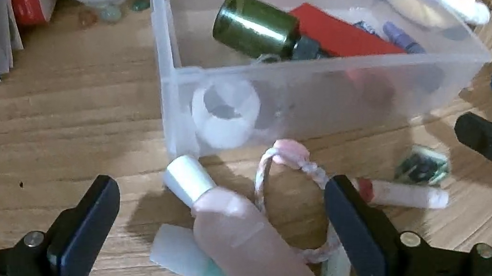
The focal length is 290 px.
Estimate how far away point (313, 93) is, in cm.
13.8
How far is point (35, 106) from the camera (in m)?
0.178
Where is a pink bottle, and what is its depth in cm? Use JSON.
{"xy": [261, 250], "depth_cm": 11.9}
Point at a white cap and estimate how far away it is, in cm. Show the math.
Location: (186, 176)
Edge pixels: (171, 161), (202, 195)
Span in pixels = sqrt((202 - 171)^2 + (195 - 161)^2) = 46 px
Real span ≈ 2.3 cm
Distance = focal length * real span / span in pixels = 290 * 2.3 / 46 = 14.5 cm
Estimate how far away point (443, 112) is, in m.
0.218
